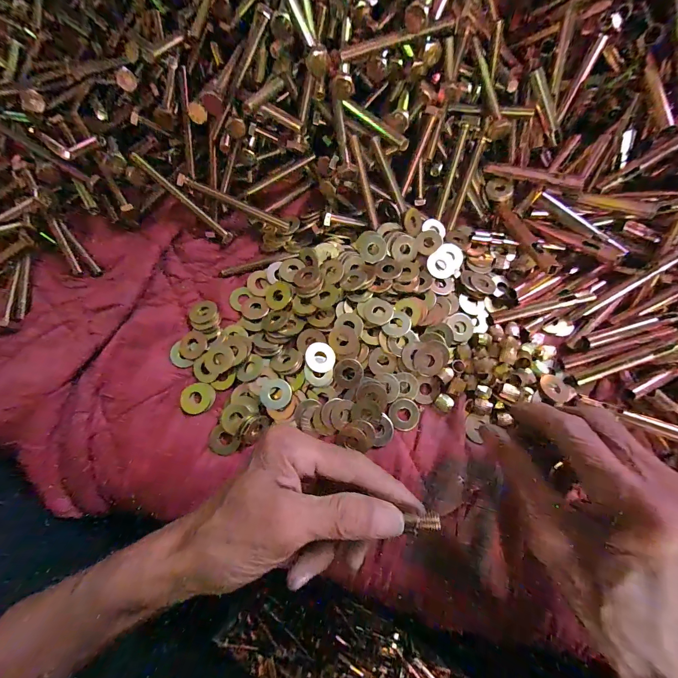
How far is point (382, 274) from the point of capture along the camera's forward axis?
29.1cm

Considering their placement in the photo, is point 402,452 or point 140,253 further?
point 140,253

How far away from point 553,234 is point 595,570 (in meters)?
0.26

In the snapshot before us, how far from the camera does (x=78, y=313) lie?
29.1 cm

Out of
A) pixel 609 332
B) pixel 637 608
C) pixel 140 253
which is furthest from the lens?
pixel 140 253

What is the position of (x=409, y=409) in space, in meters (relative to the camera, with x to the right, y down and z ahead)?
(0.057, 0.057, 0.268)

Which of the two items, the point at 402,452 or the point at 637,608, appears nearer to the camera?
the point at 637,608

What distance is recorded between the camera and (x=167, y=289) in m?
0.30

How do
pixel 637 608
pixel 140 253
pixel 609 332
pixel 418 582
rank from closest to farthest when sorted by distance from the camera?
pixel 637 608
pixel 418 582
pixel 609 332
pixel 140 253

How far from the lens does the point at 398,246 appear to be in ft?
0.98

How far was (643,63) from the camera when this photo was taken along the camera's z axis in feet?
0.87

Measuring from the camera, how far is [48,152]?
0.959ft

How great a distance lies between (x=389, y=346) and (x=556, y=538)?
0.16 m

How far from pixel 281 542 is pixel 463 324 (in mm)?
213

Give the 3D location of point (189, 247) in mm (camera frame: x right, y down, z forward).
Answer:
(-142, -87, 312)

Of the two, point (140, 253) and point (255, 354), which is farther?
point (140, 253)

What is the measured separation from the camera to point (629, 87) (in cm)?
27.7

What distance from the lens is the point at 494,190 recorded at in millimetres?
316

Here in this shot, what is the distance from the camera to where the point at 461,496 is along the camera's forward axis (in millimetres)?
252

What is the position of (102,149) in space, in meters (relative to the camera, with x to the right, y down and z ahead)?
(-0.212, -0.170, 0.296)

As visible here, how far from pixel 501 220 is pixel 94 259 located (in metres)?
0.38

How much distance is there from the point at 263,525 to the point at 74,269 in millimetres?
289

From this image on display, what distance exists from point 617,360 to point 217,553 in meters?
0.32
